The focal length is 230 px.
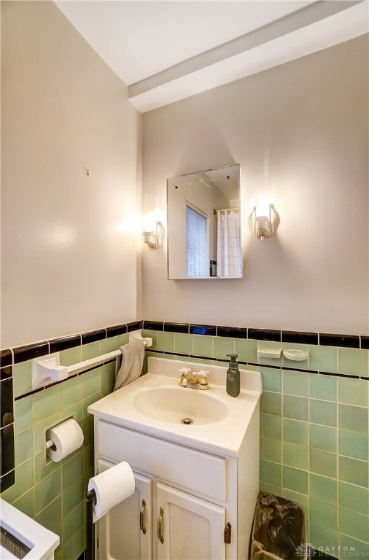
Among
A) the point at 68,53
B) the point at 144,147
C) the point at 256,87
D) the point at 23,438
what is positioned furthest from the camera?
the point at 144,147

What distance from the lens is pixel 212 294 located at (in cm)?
139

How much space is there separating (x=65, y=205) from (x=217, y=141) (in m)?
0.95

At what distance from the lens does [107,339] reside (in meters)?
1.29

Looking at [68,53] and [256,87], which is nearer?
[68,53]

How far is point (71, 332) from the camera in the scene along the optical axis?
1.11 meters

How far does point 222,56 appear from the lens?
124 centimetres

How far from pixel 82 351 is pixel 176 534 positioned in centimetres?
85

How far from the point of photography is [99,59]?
4.22ft

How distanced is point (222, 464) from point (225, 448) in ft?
0.23

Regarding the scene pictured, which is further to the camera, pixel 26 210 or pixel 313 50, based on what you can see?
pixel 313 50

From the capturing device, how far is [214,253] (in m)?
1.38

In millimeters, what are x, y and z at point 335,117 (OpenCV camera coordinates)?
(743, -800, 1150)

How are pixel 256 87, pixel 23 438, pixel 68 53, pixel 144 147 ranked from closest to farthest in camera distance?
pixel 23 438, pixel 68 53, pixel 256 87, pixel 144 147

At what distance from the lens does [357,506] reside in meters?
1.09

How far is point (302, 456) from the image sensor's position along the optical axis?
1.18m

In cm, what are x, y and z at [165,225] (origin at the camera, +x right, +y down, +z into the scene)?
(-12, -36, 153)

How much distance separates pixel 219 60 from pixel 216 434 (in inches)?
70.9

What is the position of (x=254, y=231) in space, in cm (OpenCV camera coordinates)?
(38, -27, 129)

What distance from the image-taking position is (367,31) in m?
1.09

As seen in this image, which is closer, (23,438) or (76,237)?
(23,438)

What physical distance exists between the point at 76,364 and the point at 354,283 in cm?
133

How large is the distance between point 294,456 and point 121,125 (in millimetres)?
2097
